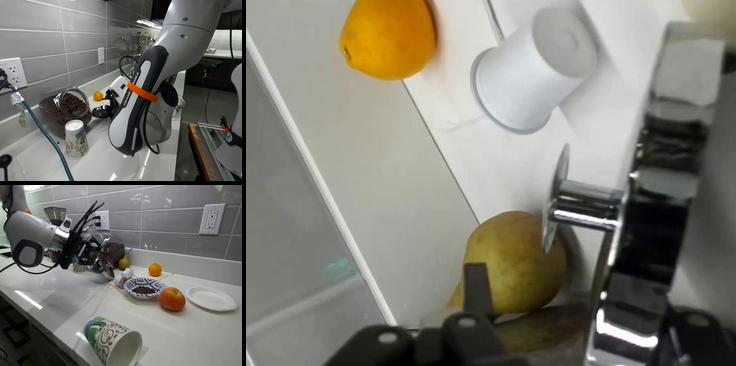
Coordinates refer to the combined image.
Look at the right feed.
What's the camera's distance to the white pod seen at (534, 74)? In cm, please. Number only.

24.0

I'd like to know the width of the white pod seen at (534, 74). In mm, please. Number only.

41

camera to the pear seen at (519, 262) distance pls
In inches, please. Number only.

12.5

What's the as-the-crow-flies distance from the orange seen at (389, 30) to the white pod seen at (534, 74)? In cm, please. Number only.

14.0

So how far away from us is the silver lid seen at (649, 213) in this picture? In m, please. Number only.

0.127

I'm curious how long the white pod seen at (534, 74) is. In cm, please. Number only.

6.0

